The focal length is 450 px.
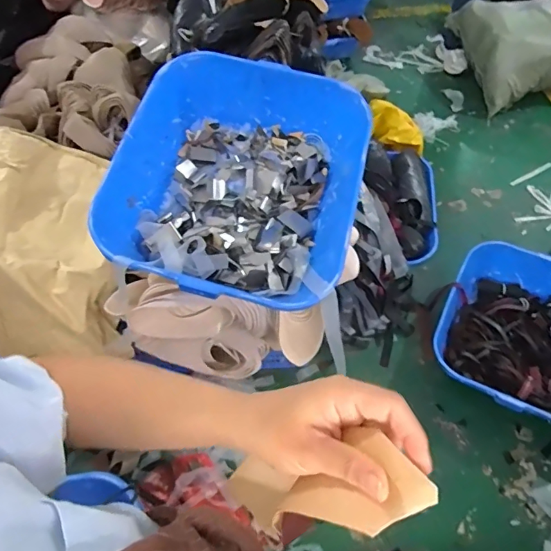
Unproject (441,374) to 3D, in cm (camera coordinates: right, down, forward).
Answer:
(54.7, 32.5, 147.2)

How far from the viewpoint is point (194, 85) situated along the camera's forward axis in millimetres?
1051

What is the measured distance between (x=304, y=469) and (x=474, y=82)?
2474 mm

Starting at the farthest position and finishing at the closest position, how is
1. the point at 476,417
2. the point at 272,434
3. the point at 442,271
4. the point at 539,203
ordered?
the point at 539,203, the point at 442,271, the point at 476,417, the point at 272,434

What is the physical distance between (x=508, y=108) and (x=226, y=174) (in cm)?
169.3

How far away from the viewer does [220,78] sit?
41.14 inches

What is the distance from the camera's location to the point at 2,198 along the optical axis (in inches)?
39.86

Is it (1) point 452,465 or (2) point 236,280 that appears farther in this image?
(1) point 452,465

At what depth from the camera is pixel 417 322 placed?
5.199 feet

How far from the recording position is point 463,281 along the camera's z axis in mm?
1630

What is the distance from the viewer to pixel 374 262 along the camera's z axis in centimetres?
151.8

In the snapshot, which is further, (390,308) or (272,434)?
(390,308)

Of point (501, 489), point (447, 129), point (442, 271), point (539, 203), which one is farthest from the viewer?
point (447, 129)

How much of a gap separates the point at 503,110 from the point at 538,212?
0.61 m

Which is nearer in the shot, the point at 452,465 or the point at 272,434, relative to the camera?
the point at 272,434

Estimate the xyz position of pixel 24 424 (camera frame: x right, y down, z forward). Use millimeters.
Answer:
(-158, 94, 281)

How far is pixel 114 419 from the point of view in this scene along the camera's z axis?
1.214ft

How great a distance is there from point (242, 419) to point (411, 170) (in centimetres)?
159.9

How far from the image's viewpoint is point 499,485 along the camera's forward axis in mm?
1290

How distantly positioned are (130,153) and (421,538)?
121.9 centimetres

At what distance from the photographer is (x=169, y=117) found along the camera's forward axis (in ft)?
3.44

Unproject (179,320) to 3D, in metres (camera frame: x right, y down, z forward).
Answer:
(-0.226, 0.107, 1.051)

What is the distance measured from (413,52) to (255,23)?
1.50 m
